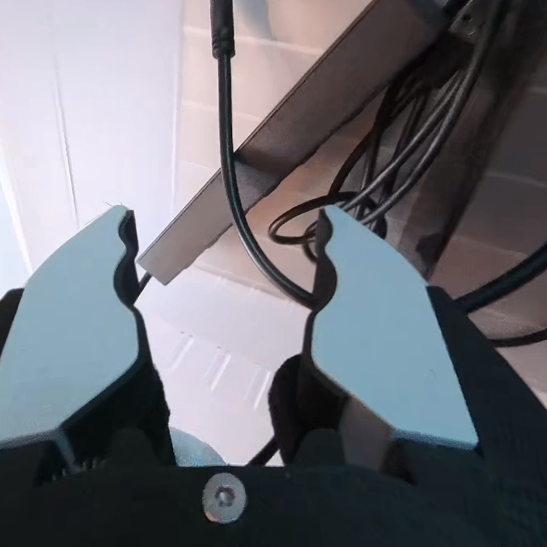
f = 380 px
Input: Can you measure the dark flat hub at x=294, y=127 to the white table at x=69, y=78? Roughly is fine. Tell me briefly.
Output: About 134mm, straight-line.
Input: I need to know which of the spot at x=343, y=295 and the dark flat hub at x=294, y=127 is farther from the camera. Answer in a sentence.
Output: That's the dark flat hub at x=294, y=127.
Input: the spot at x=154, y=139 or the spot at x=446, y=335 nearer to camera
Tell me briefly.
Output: Should be the spot at x=446, y=335.
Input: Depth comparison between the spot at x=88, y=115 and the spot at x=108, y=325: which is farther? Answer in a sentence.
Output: The spot at x=88, y=115 is further away.
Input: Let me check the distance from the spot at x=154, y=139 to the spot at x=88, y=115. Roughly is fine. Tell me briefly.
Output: About 40mm apart.
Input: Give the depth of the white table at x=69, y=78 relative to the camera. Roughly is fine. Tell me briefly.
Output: Looks like 180mm.
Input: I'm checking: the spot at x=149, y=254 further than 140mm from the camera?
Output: Yep
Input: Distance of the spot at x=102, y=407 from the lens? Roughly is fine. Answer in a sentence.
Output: I'd say 65mm.
